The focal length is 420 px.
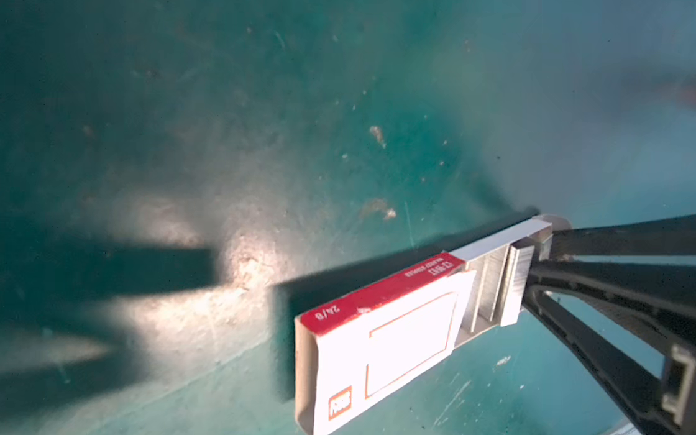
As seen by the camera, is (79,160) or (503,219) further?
(503,219)

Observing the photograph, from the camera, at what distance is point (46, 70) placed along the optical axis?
2.65 inches

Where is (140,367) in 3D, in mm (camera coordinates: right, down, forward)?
(-53, 36, 101)

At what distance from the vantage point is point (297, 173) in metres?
0.109

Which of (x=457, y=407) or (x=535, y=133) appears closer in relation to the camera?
(x=535, y=133)

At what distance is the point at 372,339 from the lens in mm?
130

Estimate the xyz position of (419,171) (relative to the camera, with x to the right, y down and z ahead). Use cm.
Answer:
(2.2, -1.4, 13.9)

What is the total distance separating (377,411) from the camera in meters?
0.179

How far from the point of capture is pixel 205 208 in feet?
0.316

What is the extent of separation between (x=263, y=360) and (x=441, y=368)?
3.97 inches

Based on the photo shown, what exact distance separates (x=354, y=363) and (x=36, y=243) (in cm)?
9.0

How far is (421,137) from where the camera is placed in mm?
133

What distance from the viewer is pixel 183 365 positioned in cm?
10.9

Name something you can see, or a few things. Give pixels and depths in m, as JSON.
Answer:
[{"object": "staples", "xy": [491, 285], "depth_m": 0.175}, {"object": "box", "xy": [384, 350], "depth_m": 0.137}]

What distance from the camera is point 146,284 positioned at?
9.4cm

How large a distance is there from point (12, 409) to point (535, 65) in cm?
18.0

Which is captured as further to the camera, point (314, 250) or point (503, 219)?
point (503, 219)

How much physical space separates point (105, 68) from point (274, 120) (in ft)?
0.126
